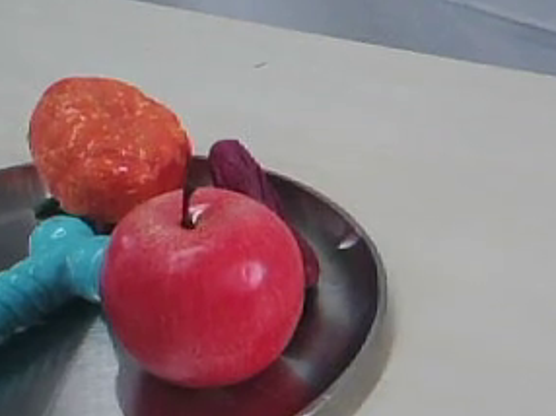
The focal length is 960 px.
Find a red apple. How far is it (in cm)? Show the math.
Pixel: (203, 275)
Endpoints: (104, 297), (302, 277)
Size in pixels = √((302 − 104)² + (297 − 277)²) = 199 px
Physical size ≈ 7.9 cm
Distance from the camera = focal length × physical size / size in pixels = 960 × 7.9 / 199 = 38.1 cm
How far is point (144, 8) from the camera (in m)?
0.78
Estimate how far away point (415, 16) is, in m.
1.09
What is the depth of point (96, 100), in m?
0.48
